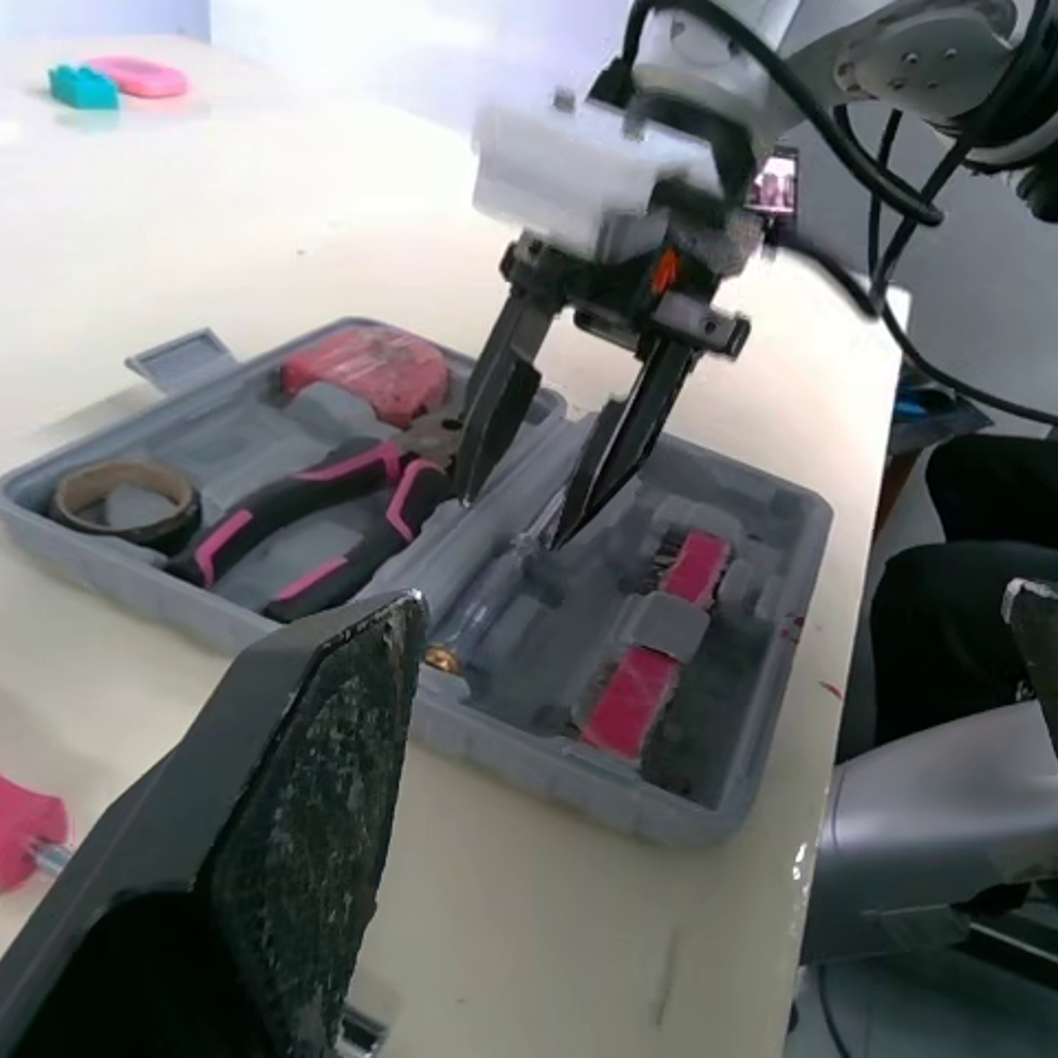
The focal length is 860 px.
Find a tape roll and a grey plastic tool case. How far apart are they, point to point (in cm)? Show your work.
Tape roll: pixel (80, 494), depth ~ 26.6 cm
Grey plastic tool case: pixel (223, 428), depth ~ 31.9 cm
Offset across the image ~ 3.3 cm
Depth offset = 31.9 - 26.6 = 5.3 cm
Straight-line distance = sqrt(offset across the image**2 + depth offset**2) = sqrt(3.3**2 + 5.3**2) = 6.2 cm
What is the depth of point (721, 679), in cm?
26.6
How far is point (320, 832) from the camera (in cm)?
7.0
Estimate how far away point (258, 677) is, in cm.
7.1
